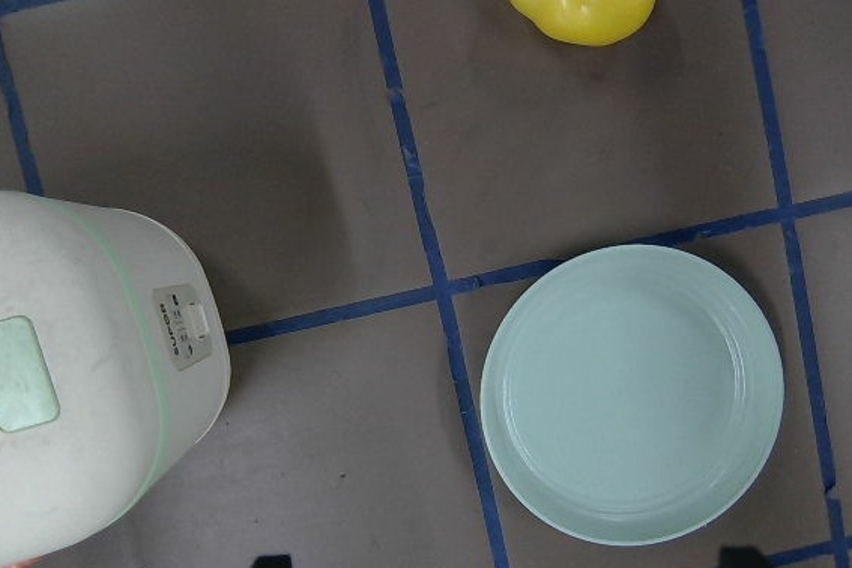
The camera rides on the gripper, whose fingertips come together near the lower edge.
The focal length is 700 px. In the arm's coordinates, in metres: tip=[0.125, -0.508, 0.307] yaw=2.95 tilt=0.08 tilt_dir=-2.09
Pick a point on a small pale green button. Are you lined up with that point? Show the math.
Small pale green button: at (6, 350)
Spot straight below the gripper: (456, 382)
Error right in the picture ≈ -0.188 m
Error up in the picture ≈ 0.043 m
Picture right, in the arm's axes = (cos(yaw), sin(yaw)) = (cos(2.95), sin(2.95)) = (-0.982, 0.190)
Picture up, in the arm's axes = (-sin(yaw), cos(yaw)) = (-0.190, -0.982)
Move = error right × picture right + error up × picture up = -0.188 × (-0.982, 0.190) + 0.043 × (-0.190, -0.982) = (0.176, -0.078) m
New position = tip + move = (0.125, -0.508) + (0.176, -0.078) = (0.301, -0.586) m
Length of the move = √(0.176² + (-0.078)²) = 0.193 m
Lined up (within 0.02 m)? 0.193 ≥ 0.02, so no
